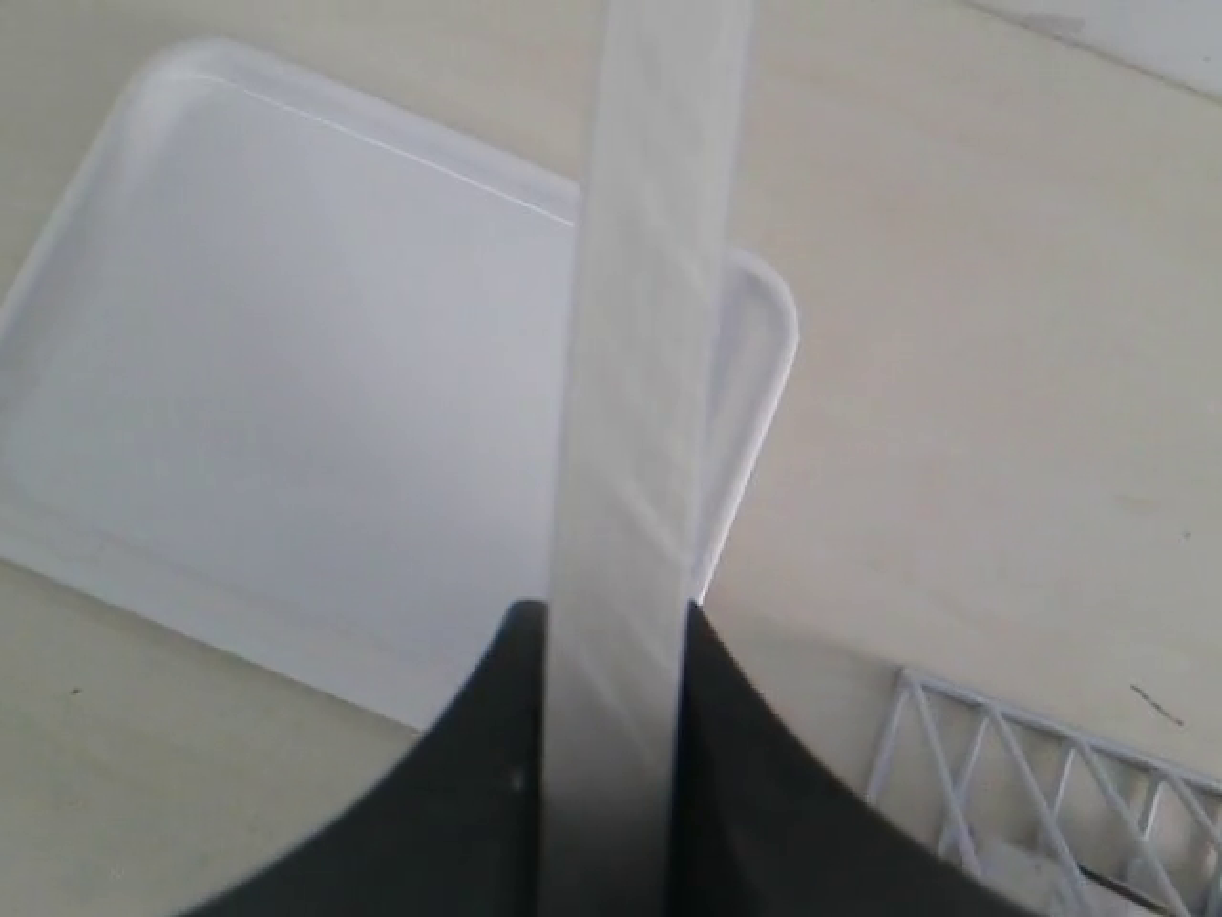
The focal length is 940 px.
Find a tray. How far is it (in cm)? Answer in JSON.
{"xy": [287, 384], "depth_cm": 33.3}
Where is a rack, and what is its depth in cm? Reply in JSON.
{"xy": [1032, 782], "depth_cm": 32.3}
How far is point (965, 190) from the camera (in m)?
0.365
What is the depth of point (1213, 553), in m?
0.346
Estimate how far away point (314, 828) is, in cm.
30.7
